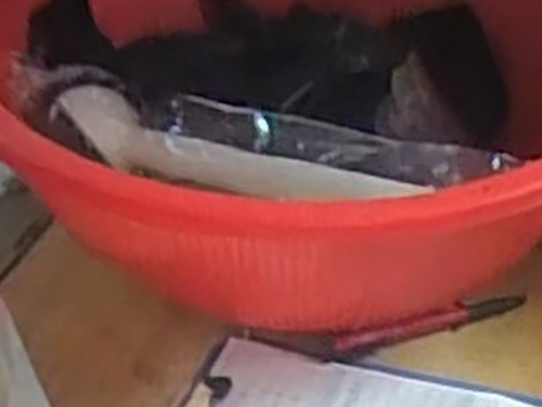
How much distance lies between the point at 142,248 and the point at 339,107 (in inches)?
6.52

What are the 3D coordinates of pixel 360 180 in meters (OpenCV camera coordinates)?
(0.049, -0.013, 0.660)

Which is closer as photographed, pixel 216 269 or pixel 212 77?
pixel 216 269

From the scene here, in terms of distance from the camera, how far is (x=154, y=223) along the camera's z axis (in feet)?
1.83

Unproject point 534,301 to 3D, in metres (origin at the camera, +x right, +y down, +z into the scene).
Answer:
(0.155, 0.058, 0.701)

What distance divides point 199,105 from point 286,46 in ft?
0.26

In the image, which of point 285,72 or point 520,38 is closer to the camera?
point 285,72

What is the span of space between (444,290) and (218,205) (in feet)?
0.55

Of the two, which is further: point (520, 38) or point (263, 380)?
point (520, 38)

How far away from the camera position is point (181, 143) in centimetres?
69.5

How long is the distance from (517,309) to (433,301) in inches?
2.70

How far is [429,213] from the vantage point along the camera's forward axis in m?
0.55

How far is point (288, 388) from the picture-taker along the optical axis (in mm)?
645

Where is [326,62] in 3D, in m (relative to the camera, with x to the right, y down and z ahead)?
(0.033, -0.083, 0.715)

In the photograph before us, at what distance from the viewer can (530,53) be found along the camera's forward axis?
2.767ft

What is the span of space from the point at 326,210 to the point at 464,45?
1.084ft

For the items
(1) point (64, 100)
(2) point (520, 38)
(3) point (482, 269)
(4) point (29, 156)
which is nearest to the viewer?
(4) point (29, 156)

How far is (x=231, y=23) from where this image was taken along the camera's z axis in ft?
2.44

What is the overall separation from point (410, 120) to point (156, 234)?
0.19m

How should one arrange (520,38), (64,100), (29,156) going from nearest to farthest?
(29,156) < (64,100) < (520,38)

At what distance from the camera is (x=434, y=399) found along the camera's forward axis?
63.0cm

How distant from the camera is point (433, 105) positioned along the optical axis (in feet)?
2.26

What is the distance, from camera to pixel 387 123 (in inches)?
27.37
